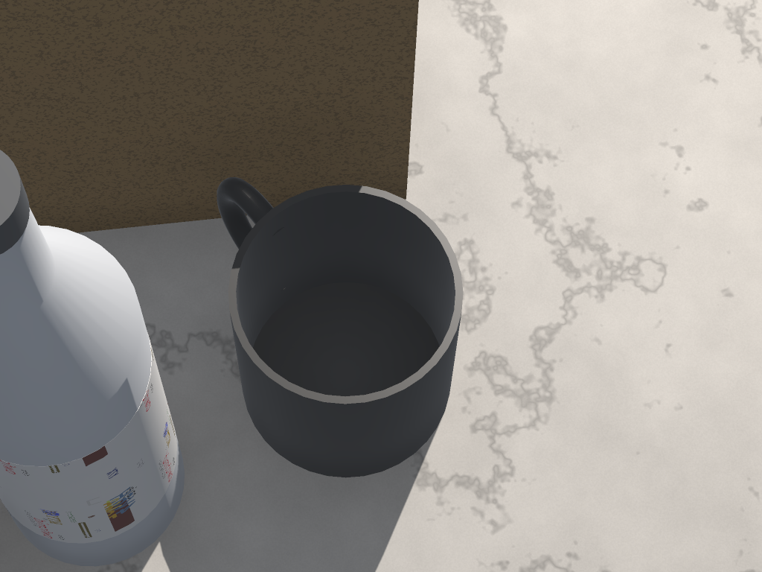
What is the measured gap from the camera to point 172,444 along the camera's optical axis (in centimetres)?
78.7

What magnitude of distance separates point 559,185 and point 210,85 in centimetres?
19.8

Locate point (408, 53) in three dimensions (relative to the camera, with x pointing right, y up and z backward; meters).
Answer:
(0.011, 0.090, -0.763)

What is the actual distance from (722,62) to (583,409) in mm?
183

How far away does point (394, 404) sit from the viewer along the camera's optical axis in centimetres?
76.6

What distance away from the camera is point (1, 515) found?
83.7 centimetres

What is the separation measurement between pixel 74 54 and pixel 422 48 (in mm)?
231

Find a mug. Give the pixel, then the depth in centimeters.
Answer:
(341,323), 86.6 centimeters

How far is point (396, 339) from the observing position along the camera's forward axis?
0.86 metres

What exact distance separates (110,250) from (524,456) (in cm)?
20.5

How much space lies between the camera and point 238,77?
30.10 inches

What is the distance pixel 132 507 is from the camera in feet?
2.54

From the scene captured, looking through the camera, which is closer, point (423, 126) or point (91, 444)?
point (91, 444)

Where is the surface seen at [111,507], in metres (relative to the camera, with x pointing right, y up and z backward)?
(-0.103, -0.085, -0.758)

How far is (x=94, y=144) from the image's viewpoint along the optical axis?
804mm

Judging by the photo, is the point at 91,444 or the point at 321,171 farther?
the point at 321,171

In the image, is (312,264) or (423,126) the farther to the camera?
(423,126)

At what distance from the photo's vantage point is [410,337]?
86.4cm
